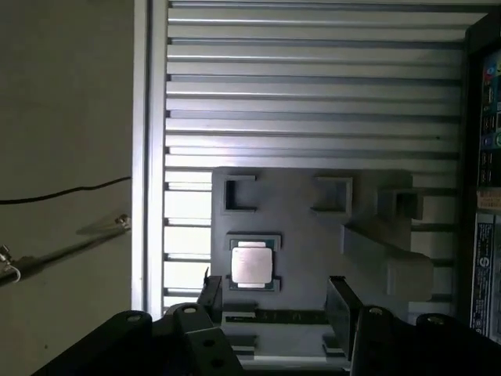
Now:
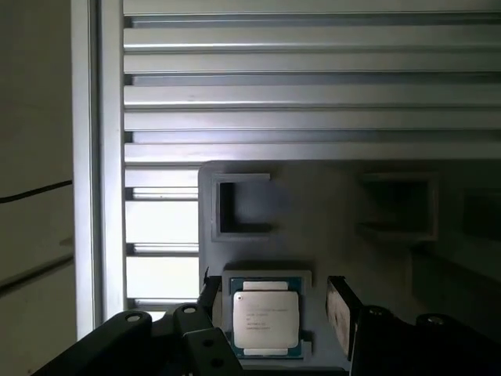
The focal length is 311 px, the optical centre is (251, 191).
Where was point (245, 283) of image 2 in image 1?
[239, 243]
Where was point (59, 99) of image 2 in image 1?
[77, 102]
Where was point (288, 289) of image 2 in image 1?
[265, 246]
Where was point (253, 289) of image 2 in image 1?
[244, 246]
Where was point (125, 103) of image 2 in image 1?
[166, 128]
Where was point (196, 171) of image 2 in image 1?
[210, 173]
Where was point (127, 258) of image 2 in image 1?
[165, 229]
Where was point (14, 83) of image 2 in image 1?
[37, 87]
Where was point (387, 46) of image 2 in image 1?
[332, 97]
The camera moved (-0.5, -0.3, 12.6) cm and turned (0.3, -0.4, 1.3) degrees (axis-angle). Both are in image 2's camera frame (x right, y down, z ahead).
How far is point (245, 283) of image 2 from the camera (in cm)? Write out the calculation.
Same point in image 1: (239, 243)
Lens distortion: small
Corrected for the turn = (239, 243) rotated by (-0.3, 0.4, -1.3) degrees = (242, 245)
Disparity in y = 245 - 283 = -38 px
Pixels from centre = 245 - 191 = 54 px
Depth = (focal length * move down - pixels from centre * move ahead) / disparity = (311 * (-0.3) - 54 * 12.6) / (-38) = (-93.3 - 680.4) / (-38) = -773.7 / (-38) = 20.4 cm
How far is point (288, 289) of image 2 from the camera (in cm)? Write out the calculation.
Same point in image 1: (265, 246)
Lens distortion: small
Corrected for the turn = (265, 246) rotated by (-0.3, 0.4, -1.3) degrees = (268, 247)
Disparity in y = 247 - 289 = -42 px
Pixels from centre = 247 - 191 = 56 px
Depth = (focal length * move down - pixels from centre * move ahead) / disparity = (311 * (-0.3) - 56 * 12.6) / (-42) = (-93.3 - 705.6) / (-42) = -798.9 / (-42) = 19.0 cm
